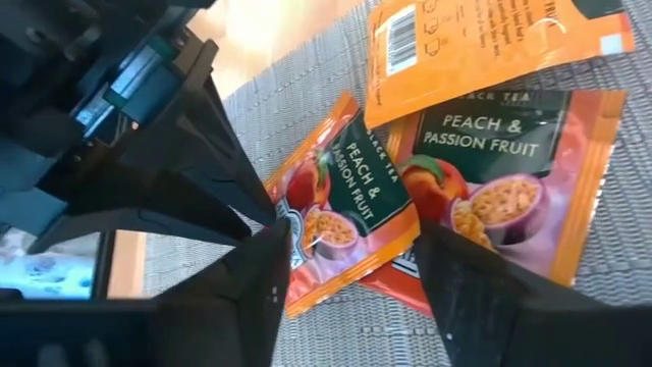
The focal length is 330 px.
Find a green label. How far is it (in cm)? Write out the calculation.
Location: (490, 132)
Edges: (491, 92), (491, 179)
Size in pixels = 179 - 92 = 87 px
Physical size ≈ 2.8 cm
Depth = focal length · physical size / size in pixels = 330 · 2.8 / 87 = 10.6 cm
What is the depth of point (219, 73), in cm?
22.2
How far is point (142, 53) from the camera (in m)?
0.096
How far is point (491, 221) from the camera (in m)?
0.095
